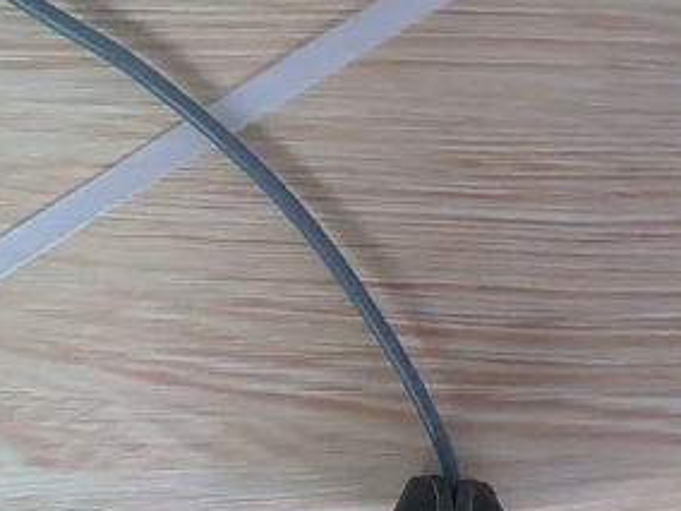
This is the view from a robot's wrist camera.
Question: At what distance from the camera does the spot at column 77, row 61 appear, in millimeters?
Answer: roughly 136 mm

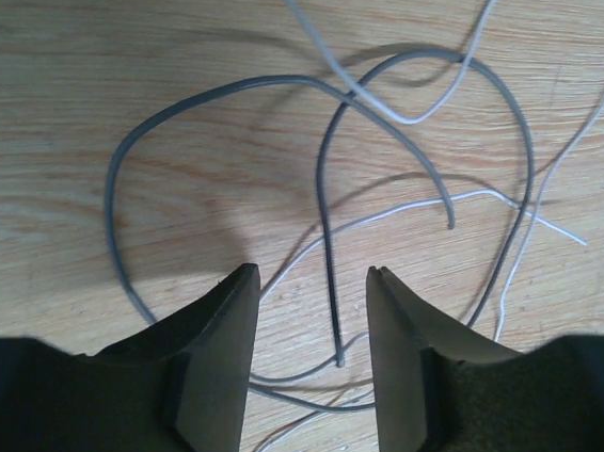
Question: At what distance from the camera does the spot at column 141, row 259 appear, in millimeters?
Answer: roughly 140 mm

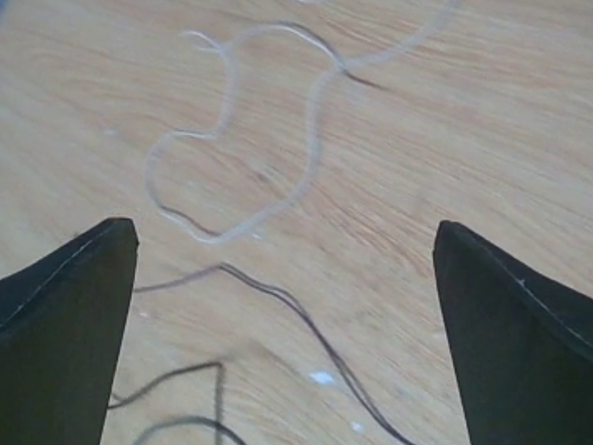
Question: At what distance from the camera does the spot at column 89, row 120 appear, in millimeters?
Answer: roughly 589 mm

